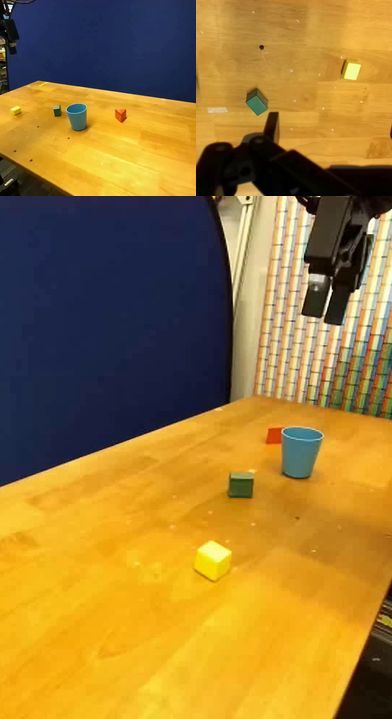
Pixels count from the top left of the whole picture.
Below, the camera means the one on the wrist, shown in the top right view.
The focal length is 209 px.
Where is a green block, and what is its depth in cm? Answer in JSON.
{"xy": [256, 102], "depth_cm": 42.0}
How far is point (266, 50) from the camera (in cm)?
40.9
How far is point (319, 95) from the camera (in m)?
0.47
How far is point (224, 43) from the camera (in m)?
0.39
